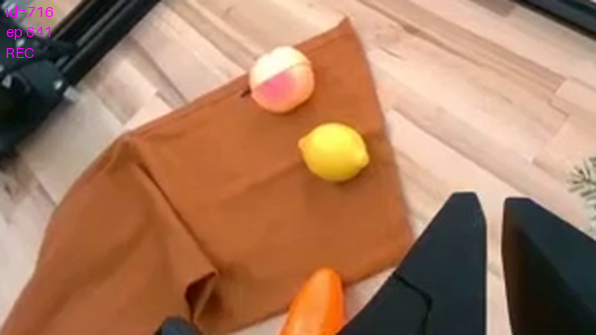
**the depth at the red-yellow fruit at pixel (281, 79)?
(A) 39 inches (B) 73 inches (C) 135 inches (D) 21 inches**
D

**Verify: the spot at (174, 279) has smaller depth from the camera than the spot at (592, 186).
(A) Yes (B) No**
B

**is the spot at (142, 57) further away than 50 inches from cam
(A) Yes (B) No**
B

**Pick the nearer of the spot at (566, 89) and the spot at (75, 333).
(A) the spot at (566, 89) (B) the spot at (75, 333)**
A

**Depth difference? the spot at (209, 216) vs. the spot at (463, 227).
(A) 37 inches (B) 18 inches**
B

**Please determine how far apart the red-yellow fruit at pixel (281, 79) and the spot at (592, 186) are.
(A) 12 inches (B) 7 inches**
A

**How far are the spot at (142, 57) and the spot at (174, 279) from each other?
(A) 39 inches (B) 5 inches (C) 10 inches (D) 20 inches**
C

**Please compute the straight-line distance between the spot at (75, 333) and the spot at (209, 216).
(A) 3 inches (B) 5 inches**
B

